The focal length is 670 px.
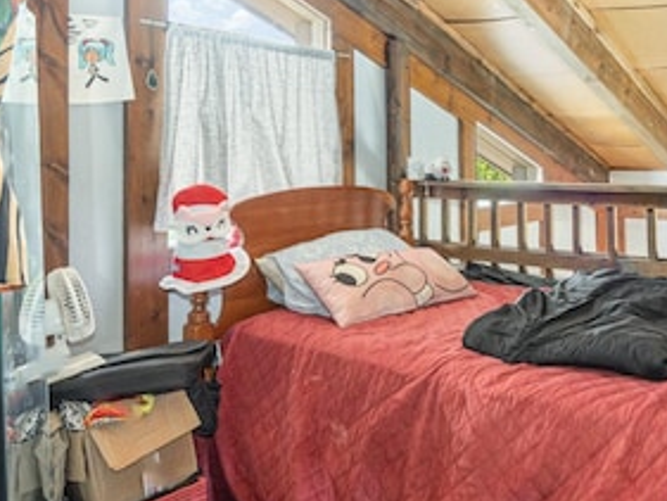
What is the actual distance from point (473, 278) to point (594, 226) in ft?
6.70

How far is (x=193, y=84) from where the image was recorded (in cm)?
281

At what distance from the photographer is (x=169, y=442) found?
79.2 inches

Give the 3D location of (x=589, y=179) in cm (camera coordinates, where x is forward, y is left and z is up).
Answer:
(457, -185, 51)

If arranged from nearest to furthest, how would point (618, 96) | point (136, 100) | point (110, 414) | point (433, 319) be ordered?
1. point (110, 414)
2. point (433, 319)
3. point (136, 100)
4. point (618, 96)

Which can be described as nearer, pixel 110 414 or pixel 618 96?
pixel 110 414

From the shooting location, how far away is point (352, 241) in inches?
113

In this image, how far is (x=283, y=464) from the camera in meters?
2.09

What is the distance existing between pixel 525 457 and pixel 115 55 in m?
1.99

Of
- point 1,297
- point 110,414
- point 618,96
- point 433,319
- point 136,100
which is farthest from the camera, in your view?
point 618,96

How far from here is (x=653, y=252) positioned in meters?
2.49

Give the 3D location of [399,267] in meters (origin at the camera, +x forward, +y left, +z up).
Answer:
(2.51, -0.26, -0.06)

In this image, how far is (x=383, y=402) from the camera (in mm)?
1834

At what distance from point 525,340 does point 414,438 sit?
0.38m

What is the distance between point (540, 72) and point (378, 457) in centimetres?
260

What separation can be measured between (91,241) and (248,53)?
37.5 inches

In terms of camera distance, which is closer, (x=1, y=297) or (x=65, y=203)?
(x=1, y=297)

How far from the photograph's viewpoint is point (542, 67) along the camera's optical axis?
355 cm

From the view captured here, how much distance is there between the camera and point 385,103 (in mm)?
3448

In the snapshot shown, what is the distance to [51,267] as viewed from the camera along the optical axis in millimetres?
2510

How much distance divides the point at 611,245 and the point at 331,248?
3.69 feet

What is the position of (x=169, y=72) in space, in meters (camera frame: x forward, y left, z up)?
(2.77, 0.59, 0.69)

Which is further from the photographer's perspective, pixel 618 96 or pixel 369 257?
pixel 618 96
